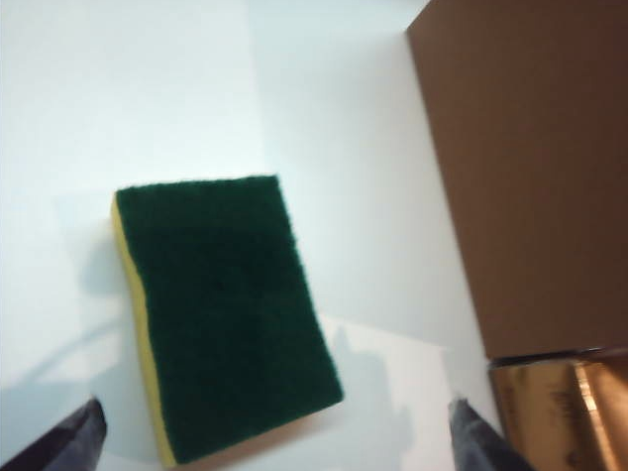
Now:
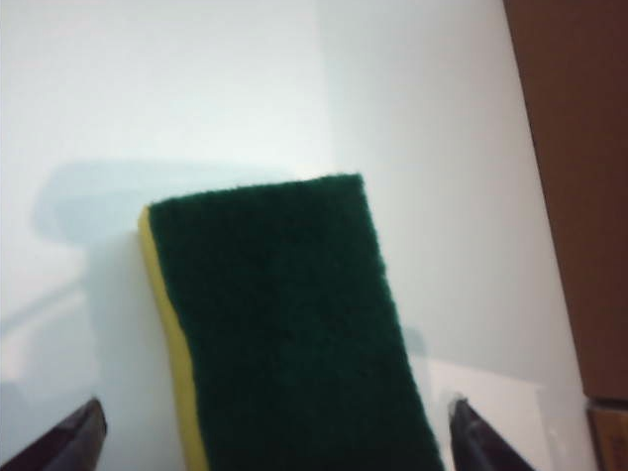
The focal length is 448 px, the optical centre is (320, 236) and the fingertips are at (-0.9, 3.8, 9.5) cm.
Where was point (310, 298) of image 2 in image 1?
[236, 260]
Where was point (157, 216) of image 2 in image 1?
[121, 198]
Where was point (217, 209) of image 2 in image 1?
[165, 195]
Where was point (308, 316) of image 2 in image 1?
[235, 273]
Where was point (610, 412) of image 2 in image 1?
[503, 367]
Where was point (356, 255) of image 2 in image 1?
[272, 231]
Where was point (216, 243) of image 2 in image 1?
[164, 218]
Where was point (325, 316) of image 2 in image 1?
[248, 273]
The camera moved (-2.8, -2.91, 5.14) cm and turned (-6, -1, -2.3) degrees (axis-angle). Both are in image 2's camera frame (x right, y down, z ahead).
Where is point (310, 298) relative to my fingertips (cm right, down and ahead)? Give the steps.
Same point in image 1: (236, 260)
Lens distortion: small
Without the rotation = (236, 260) rotated by (6, 1, 2.3) degrees = (244, 210)
Disparity in y = 210 - 298 = -88 px
Pixels from centre = 210 - 236 = -26 px
Depth = (focal length * move down - pixels from centre * move ahead) / disparity = (448 * (-2.91) - (-26) * 5.14) / (-88) = (-1303.68 - (-133.64)) / (-88) = -1170.04 / (-88) = 13.3 cm
Right of the camera = (x - centre x) * depth / focal length = (310 - 320) * 13.3 / 448 = -0.3 cm
Down from the camera = (y - centre y) * depth / focal length = (298 - 236) * 13.3 / 448 = 1.8 cm
Offset = (right, down, depth) - fingertips = (-0.3, 1.8, 13.3) - (-0.9, 3.8, 9.5) = (0.6, -2.0, 3.8) cm
Between the fingers? no
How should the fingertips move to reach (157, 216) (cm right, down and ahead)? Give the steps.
Same point in image 1: (121, 198)
Lens distortion: small
Without the rotation = (121, 198) rotated by (6, 1, 2.3) degrees = (130, 143)
Disparity in y = 143 - 216 = -73 px
Pixels from centre = 143 - 236 = -93 px
Depth = (focal length * move down - pixels from centre * move ahead) / disparity = (448 * (-2.91) - (-93) * 5.14) / (-73) = (-1303.68 - (-478.02)) / (-73) = -825.66 / (-73) = 11.3 cm
Right of the camera = (x - centre x) * depth / focal length = (157 - 320) * 11.3 / 448 = -4.1 cm
Down from the camera = (y - centre y) * depth / focal length = (216 - 236) * 11.3 / 448 = -0.5 cm
Offset = (right, down, depth) - fingertips = (-4.1, -0.5, 11.3) - (-0.9, 3.8, 9.5) = (-3.2, -4.3, 1.8) cm
Between the fingers? no
